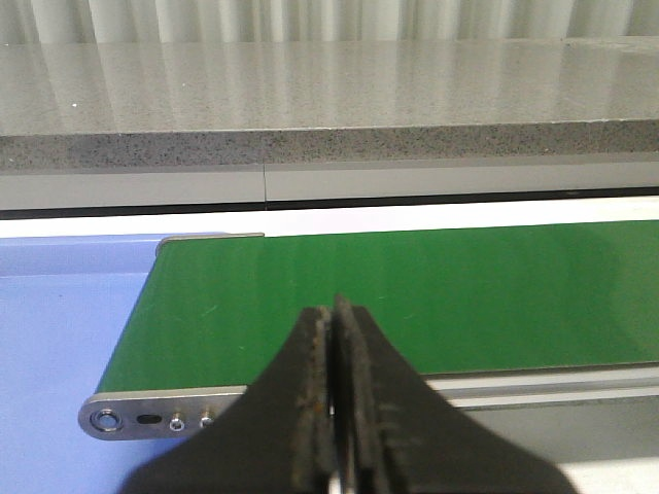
What's the as-the-crow-flies distance from the surface at (245,317) to the surface at (164,142)? (in millimetres) -> 300 mm
Which sits in front relative to the camera, the surface at (164,142) or the surface at (586,280)? -> The surface at (586,280)
Work out how far the surface at (245,317) is from the camera's viewpoint. (in millimetres) -> 302 mm
From this vantage point, how far off is the surface at (581,109)? (in millimetres) -> 580 mm
If I'm looking through this camera, how far away is the surface at (531,212)? (in millimetres) -> 547 mm
Depth reading at the surface at (273,159)? (in millimetres) -> 554 mm
What depth does the camera see the surface at (590,143) at? (in millimetres) -> 570 mm
What's the distance between the surface at (581,109) and the surface at (590,143)? (in millimetres) -> 42 mm
